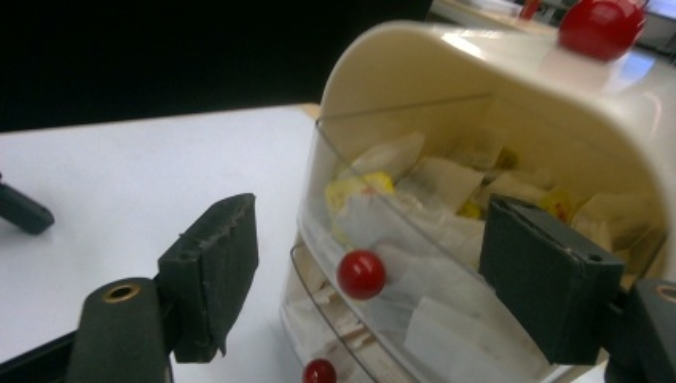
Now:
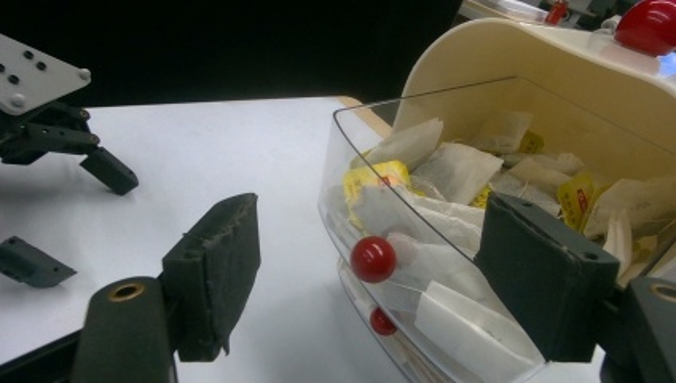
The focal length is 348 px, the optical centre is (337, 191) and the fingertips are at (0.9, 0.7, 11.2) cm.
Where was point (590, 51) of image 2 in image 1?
[527, 64]
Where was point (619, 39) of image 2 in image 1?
[562, 42]
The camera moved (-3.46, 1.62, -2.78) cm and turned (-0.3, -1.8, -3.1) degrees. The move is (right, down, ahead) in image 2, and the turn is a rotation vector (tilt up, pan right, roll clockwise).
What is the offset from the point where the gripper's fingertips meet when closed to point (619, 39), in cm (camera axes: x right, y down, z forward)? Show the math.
Same point in image 1: (562, 42)
Lens distortion: small
With the camera's turn undone = (562, 42) rotated by (0.3, 1.8, 3.1) degrees = (586, 50)
Shift in x = 586 − 619 = -33 px
Pixels from centre = 586 − 337 = 249 px
Depth = (focal length × move right − pixels from centre × move ahead) ÷ shift = (348 × (-3.46) − 249 × (-2.78)) ÷ (-33) = (-1204.08 − (-692.22)) ÷ (-33) = -511.86 ÷ (-33) = 15.5 cm
Right of the camera = (x − centre x) × depth ÷ focal length = (619 − 337) × 15.5 ÷ 348 = 12.6 cm
Down from the camera = (y − centre y) × depth ÷ focal length = (39 − 191) × 15.5 ÷ 348 = -6.8 cm
From the fingertips = (right, down, depth) − fingertips = (12.6, -6.8, 15.5) − (0.9, 0.7, 11.2) = (11.7, -7.5, 4.3) cm
Between the fingers? no
